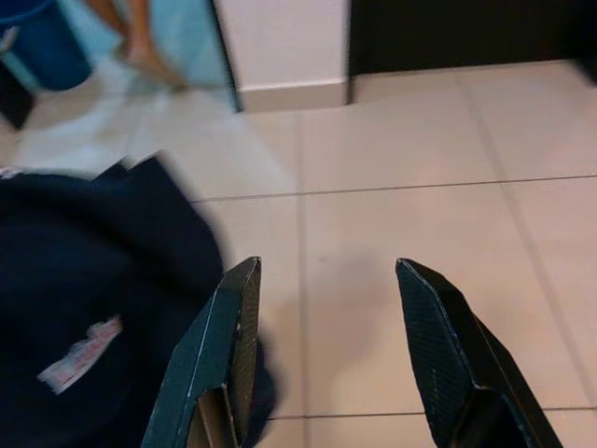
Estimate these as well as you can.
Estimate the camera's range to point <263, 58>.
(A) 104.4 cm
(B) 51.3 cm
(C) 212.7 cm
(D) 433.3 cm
A
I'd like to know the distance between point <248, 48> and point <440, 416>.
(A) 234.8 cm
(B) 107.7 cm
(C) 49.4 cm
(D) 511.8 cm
B
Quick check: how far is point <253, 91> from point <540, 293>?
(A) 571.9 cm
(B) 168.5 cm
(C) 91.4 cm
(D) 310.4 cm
C
